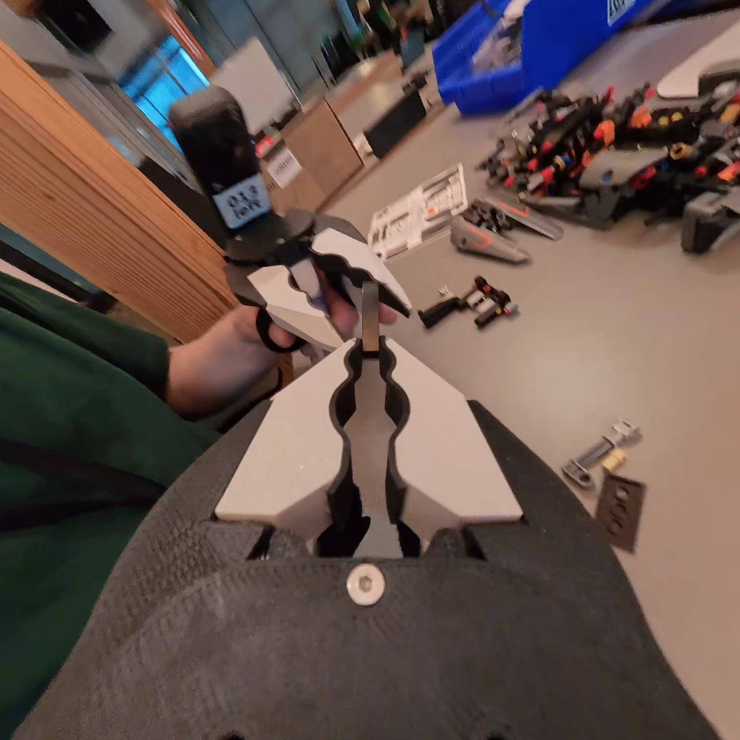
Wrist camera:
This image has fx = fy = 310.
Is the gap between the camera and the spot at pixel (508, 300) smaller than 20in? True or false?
True
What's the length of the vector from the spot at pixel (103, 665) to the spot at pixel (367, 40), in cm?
620.9cm
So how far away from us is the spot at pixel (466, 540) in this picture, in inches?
2.4in
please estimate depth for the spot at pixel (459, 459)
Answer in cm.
7.5cm
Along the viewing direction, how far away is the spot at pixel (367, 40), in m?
4.256m
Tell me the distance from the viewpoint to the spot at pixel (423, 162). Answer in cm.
53.1cm
